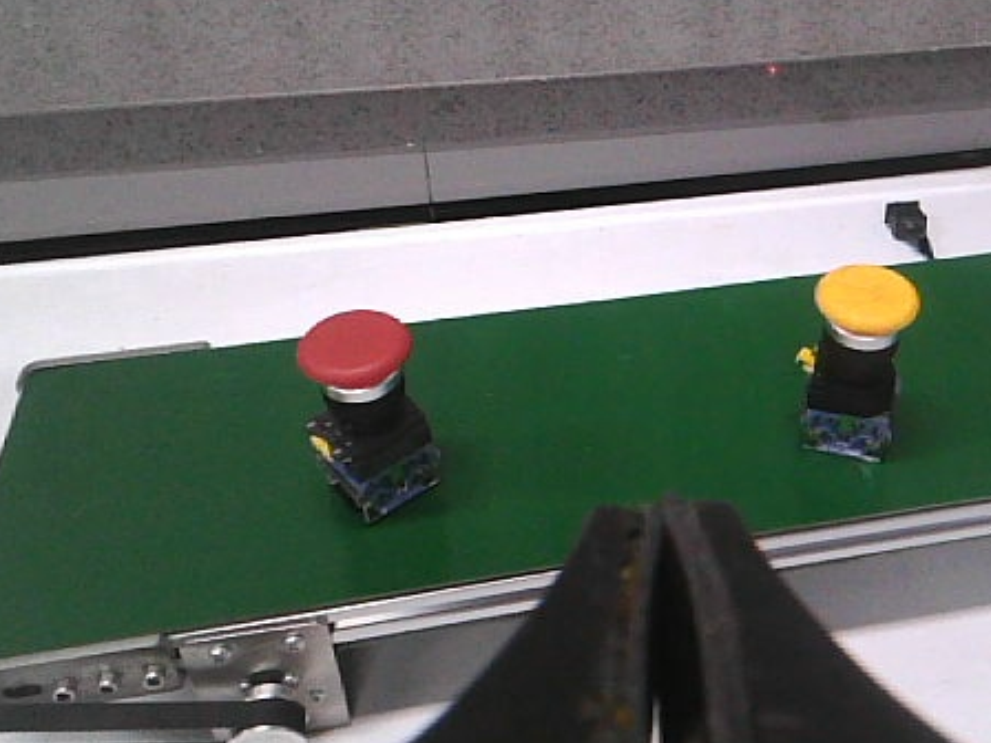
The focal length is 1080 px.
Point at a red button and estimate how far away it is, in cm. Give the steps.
Pixel: (355, 348)
Edge pixels: (299, 349), (410, 349)
Apparent size = 410 − 299 = 111 px
Actual size ≈ 3.7 cm
Depth = focal length × actual size / apparent size = 1080 × 3.7 / 111 = 36.0 cm
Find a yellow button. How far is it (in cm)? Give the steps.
Pixel: (866, 299)
Edge pixels: (817, 300), (919, 300)
Apparent size = 919 − 817 = 102 px
Actual size ≈ 3.7 cm
Depth = focal length × actual size / apparent size = 1080 × 3.7 / 102 = 39.2 cm
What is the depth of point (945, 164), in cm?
73.0
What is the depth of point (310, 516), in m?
0.412
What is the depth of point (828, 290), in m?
0.407
